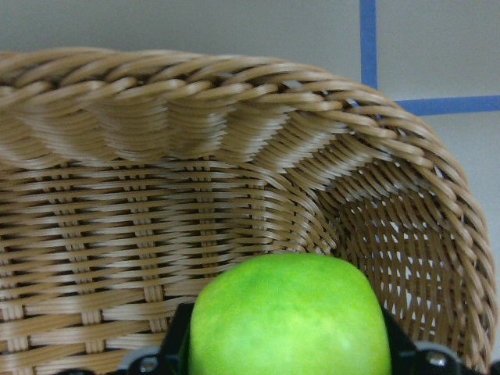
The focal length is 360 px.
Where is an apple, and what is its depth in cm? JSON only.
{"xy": [282, 314], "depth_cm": 12.0}
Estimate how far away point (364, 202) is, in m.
0.186
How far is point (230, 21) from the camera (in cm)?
18.8
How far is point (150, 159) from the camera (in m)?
0.171
